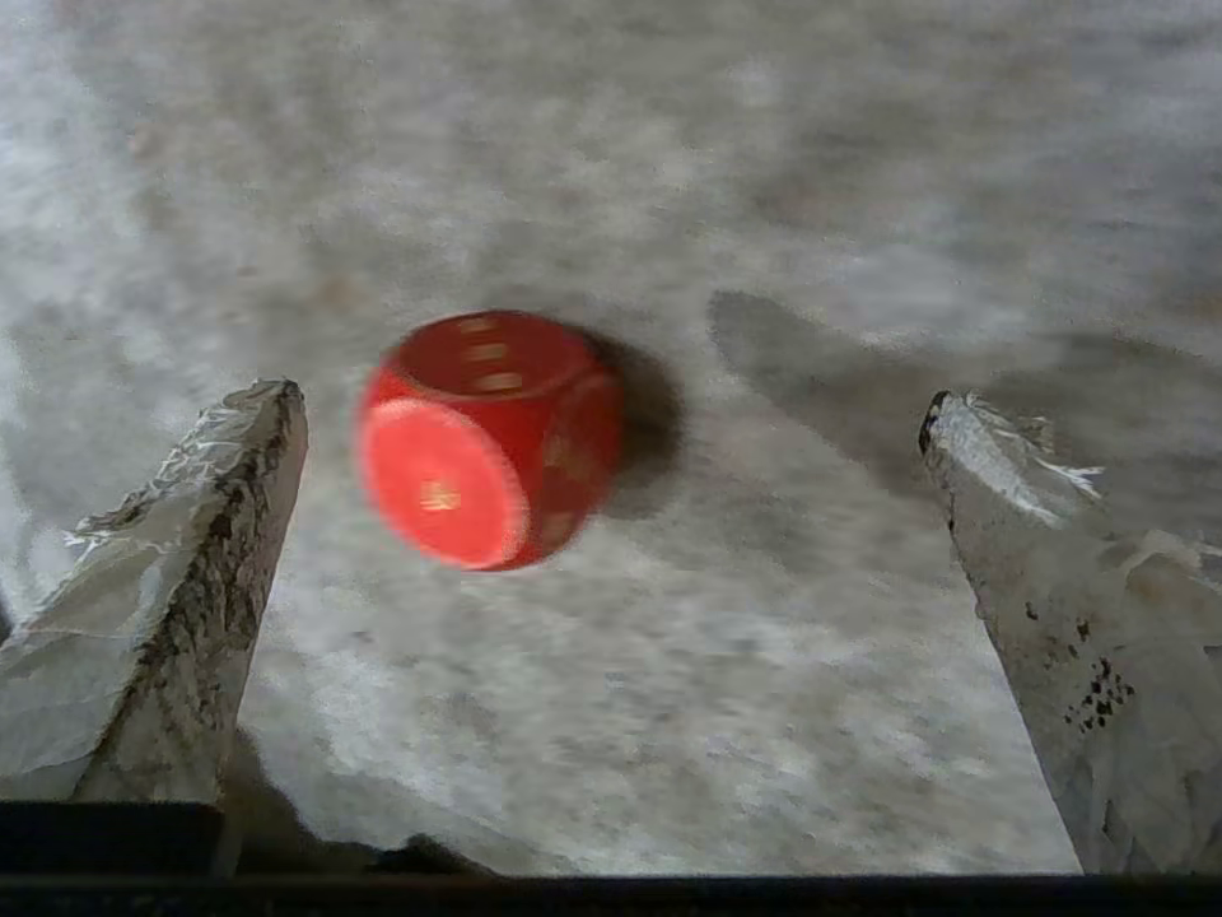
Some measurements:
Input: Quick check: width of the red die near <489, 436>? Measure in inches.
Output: roughly 2.5 inches
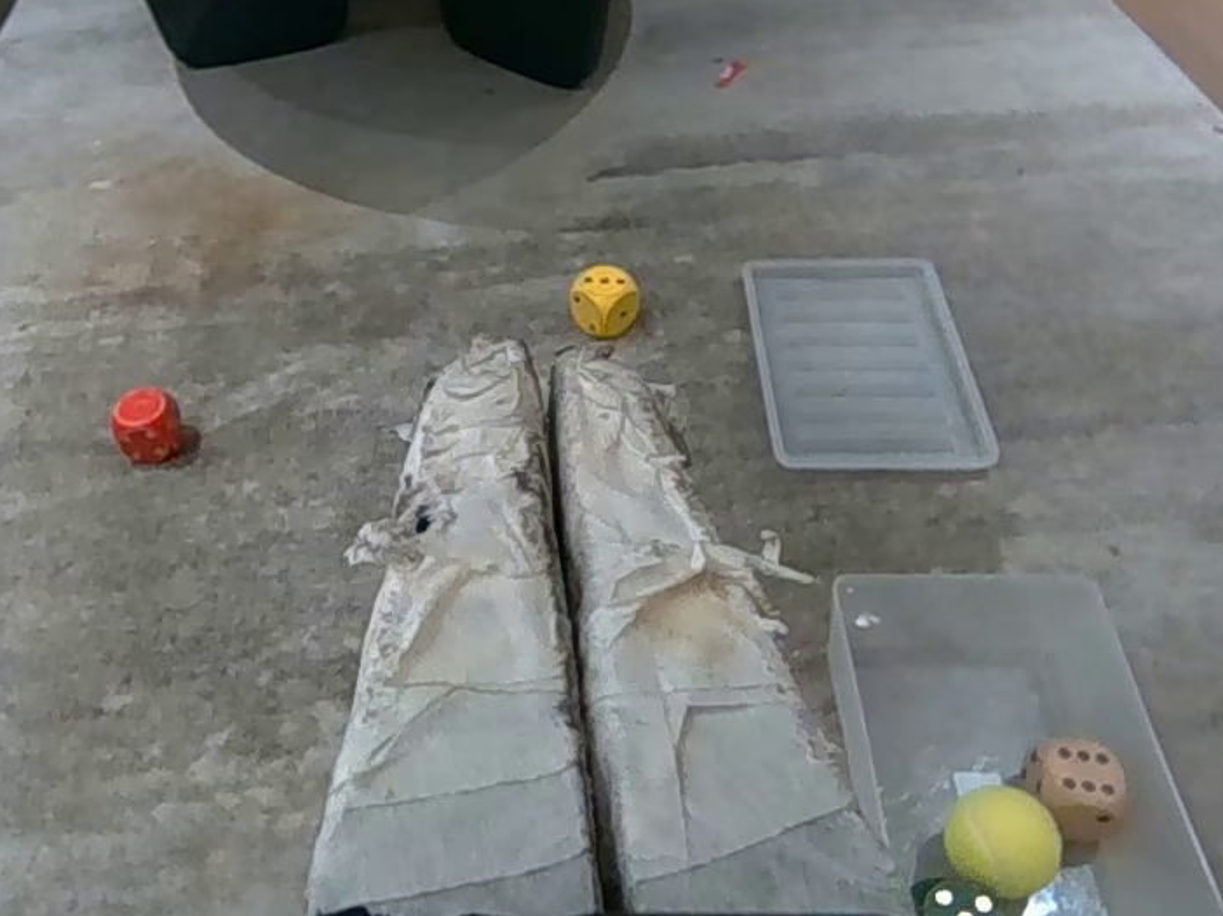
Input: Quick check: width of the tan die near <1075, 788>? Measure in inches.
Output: roughly 2.2 inches
